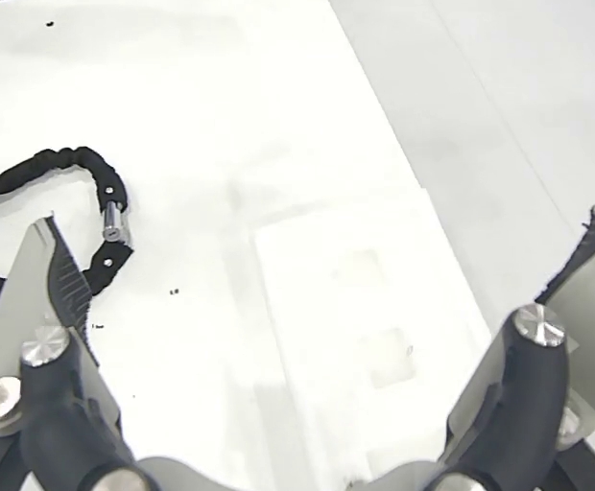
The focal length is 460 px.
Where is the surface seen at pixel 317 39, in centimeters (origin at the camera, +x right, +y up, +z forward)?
(2.2, 28.5, 61.4)

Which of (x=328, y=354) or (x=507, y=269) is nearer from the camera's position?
(x=328, y=354)

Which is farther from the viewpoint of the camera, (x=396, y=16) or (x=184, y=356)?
(x=396, y=16)

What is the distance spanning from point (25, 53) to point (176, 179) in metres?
0.28

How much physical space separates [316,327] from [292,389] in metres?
0.07

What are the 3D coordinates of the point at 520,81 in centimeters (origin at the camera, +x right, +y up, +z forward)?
(71.4, 52.3, 141.2)

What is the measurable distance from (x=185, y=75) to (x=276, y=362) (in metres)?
0.37

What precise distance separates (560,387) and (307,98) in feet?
1.80

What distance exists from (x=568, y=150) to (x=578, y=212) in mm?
209

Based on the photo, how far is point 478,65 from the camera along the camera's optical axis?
1.42 metres

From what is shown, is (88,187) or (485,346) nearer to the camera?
(485,346)

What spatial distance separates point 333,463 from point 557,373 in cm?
37.9

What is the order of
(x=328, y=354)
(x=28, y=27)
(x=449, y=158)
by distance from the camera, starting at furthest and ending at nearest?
(x=449, y=158) > (x=28, y=27) > (x=328, y=354)

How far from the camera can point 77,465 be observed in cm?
7.1

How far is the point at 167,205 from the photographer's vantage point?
51.7 cm

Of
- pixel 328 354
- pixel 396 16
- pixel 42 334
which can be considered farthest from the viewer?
pixel 396 16

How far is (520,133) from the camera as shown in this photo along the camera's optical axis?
4.407ft

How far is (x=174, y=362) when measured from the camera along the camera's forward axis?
0.47 m

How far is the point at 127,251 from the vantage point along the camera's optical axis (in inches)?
19.14

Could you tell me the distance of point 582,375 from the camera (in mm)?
78

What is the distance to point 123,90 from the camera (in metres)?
0.56

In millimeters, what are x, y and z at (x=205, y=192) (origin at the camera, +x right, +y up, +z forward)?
(-110, 60, 527)

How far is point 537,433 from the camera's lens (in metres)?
0.07
